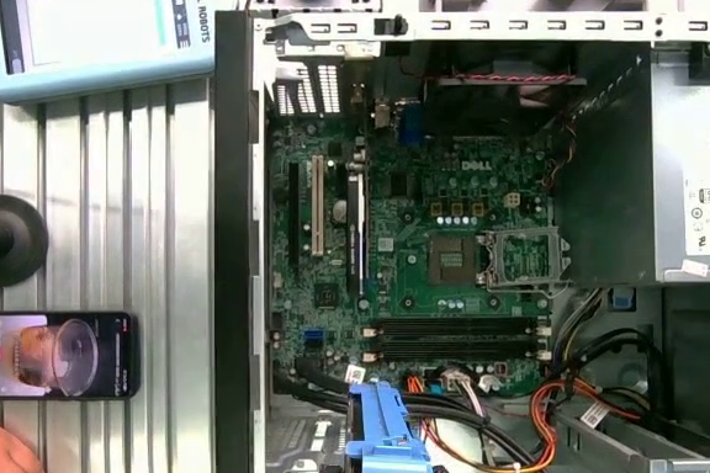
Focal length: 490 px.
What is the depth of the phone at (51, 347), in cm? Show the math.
Physical span ≈ 7.7 cm
Endpoints: (51, 312), (51, 398)
Span in pixels = 398 − 312 = 86 px
Depth = focal length × physical span / span in pixels = 490 × 7.7 / 86 = 43.9 cm
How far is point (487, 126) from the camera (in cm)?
36.0
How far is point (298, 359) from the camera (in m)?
0.407
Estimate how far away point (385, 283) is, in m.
0.427
